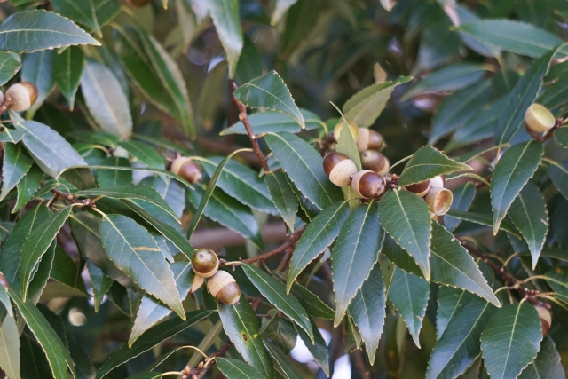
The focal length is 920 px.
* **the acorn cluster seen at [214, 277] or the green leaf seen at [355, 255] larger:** green leaf
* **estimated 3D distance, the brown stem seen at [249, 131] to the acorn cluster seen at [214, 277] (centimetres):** 9.0
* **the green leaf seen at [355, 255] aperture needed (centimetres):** 2.1
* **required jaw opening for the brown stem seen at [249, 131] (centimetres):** 0.3
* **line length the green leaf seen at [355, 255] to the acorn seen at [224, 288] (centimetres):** 7.0
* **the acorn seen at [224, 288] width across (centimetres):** 1.3
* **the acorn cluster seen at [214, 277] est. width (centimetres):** 2.0
